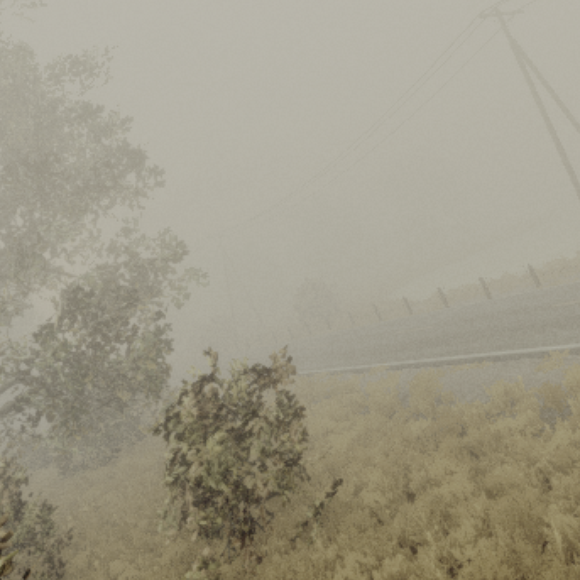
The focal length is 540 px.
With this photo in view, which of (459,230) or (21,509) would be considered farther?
(459,230)

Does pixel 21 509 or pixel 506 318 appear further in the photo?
pixel 506 318

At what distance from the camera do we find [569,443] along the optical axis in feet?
28.9

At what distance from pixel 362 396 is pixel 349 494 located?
20.8ft

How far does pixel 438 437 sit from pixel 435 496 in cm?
235

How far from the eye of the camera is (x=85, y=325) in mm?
13465

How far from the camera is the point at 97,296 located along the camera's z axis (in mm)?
18825

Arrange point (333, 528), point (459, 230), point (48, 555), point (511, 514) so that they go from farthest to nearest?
1. point (459, 230)
2. point (48, 555)
3. point (333, 528)
4. point (511, 514)

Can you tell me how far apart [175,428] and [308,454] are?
4773 mm

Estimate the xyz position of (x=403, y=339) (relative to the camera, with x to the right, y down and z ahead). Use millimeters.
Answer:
(4279, 1740, 21908)

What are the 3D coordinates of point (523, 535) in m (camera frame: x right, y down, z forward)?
(2.77, 2.89, 7.33)

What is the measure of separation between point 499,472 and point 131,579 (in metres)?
6.54

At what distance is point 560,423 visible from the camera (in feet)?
30.8

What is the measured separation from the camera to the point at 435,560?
272 inches

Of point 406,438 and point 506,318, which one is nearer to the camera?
point 406,438

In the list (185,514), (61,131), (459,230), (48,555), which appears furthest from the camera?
(459,230)
